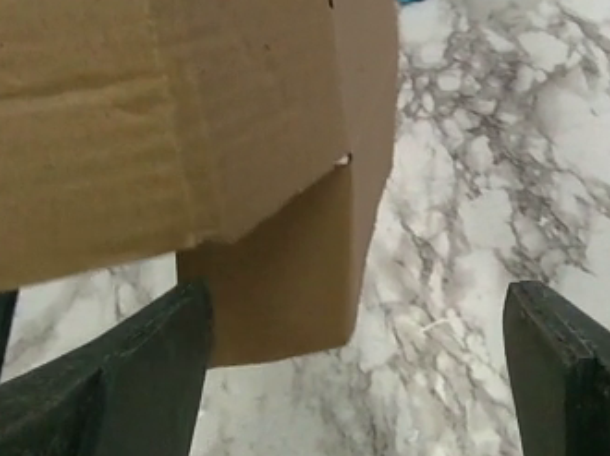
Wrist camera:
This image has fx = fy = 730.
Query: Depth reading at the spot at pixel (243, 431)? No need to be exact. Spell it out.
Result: forty-seven centimetres
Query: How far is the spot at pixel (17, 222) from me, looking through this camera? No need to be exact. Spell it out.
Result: nine centimetres
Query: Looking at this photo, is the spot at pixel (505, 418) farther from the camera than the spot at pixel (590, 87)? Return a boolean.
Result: false
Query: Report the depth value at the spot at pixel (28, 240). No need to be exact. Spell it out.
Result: nine centimetres
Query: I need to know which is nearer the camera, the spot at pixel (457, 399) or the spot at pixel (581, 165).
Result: the spot at pixel (457, 399)
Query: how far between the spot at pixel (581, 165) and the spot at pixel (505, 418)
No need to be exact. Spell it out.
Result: twenty-two centimetres
